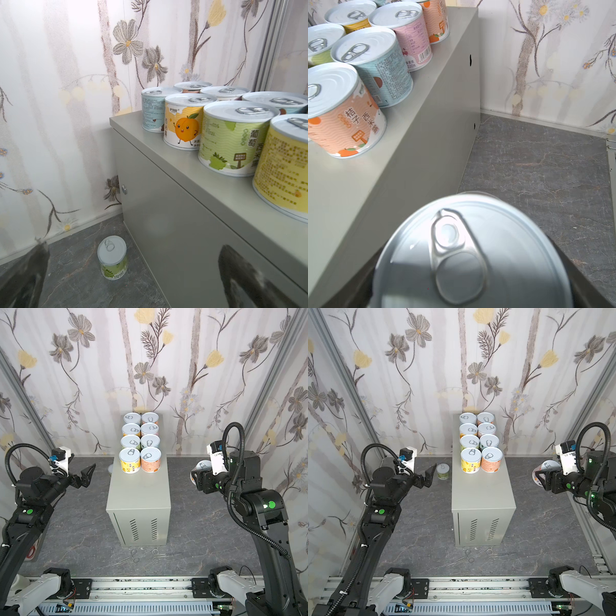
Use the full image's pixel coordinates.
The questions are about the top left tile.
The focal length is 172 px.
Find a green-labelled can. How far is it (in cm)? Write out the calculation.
Position in the image: (111, 257)
Edge pixels: (98, 258), (127, 257)
Span in the image = √((127 − 98)² + (258 − 257)²) = 29 px
Real span ≈ 7.1 cm
Distance = focal length × real span ÷ span in the image = 172 × 7.1 ÷ 29 = 42.1 cm
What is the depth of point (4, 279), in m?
0.068
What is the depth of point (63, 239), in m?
0.549
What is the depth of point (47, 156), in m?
0.491
